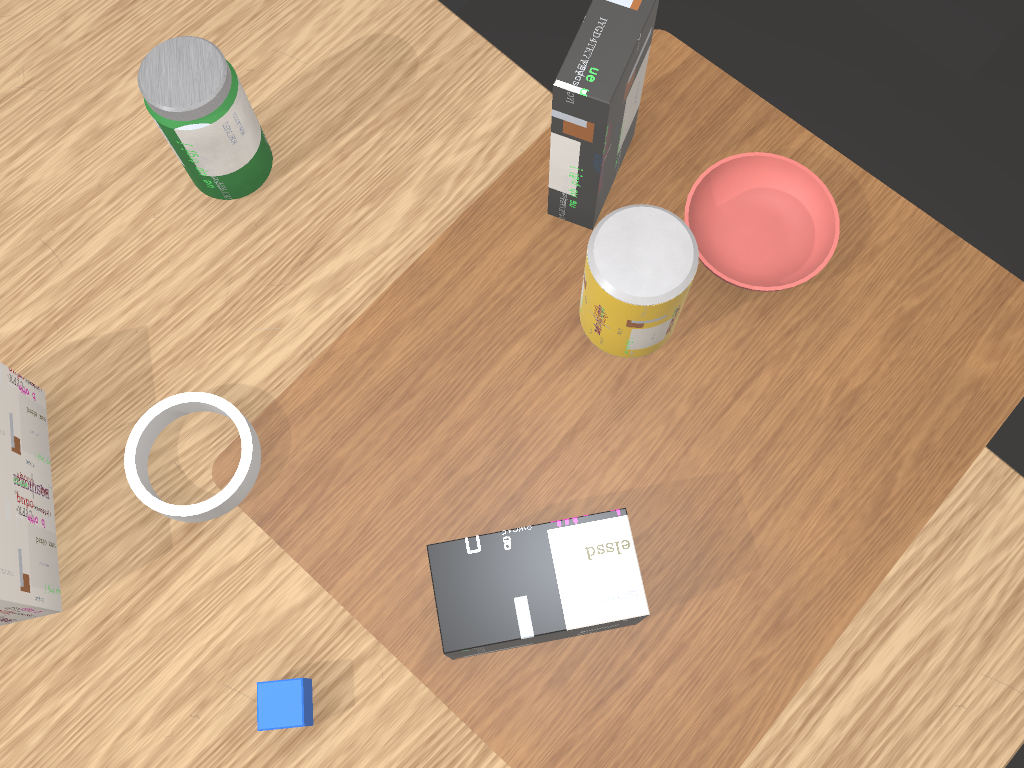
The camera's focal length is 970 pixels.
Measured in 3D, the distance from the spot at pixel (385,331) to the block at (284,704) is 0.278 m.
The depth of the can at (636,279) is 0.636 m.
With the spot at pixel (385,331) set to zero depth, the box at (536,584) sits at -0.141 m.
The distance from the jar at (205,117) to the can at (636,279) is 0.322 m.
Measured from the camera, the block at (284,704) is 0.633 m away.
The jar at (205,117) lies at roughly 0.681 m from the camera.
